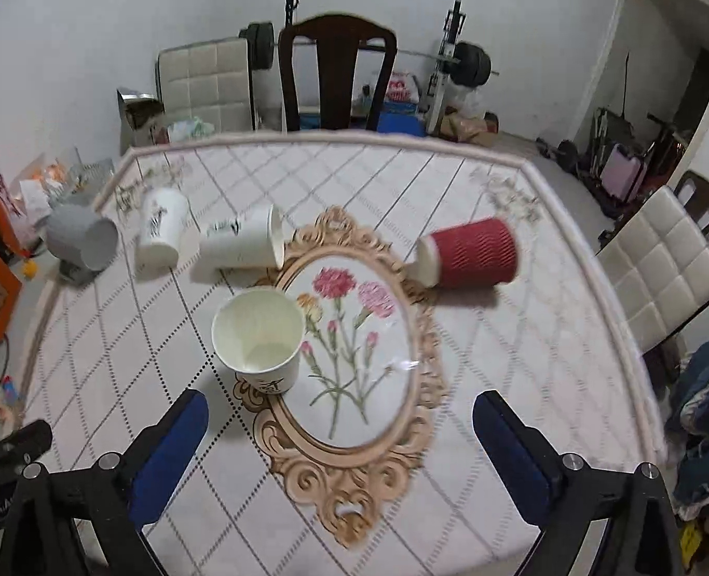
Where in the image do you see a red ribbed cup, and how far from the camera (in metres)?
(472, 255), 0.341 metres

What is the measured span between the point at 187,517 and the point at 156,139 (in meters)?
1.089

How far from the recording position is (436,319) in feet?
1.182

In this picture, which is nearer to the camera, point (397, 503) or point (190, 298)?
point (397, 503)

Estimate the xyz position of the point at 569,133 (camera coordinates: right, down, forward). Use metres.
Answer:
(2.051, -1.488, 2.278)

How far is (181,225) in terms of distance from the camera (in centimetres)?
36.4

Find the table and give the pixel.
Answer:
[549,364]

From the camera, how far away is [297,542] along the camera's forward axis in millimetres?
208

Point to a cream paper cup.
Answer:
[259, 342]

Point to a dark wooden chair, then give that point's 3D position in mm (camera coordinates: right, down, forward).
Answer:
(336, 72), at (-55, -781, 971)

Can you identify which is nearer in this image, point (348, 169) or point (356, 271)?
point (356, 271)

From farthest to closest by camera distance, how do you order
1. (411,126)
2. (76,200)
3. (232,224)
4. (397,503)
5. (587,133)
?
(587,133), (411,126), (76,200), (232,224), (397,503)

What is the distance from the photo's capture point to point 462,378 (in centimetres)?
32.0

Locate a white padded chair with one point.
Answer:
(663, 265)

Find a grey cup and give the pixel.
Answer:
(82, 241)

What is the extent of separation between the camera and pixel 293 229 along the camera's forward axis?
42.1cm

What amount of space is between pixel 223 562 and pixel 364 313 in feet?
0.977

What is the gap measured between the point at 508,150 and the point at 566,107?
0.785m

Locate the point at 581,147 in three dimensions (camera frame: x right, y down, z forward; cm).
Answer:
(220.3, -137.7, 230.7)

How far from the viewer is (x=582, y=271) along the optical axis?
451mm

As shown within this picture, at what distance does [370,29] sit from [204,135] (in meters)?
0.741

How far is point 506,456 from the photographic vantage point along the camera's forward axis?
3.42 inches

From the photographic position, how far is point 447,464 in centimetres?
26.4
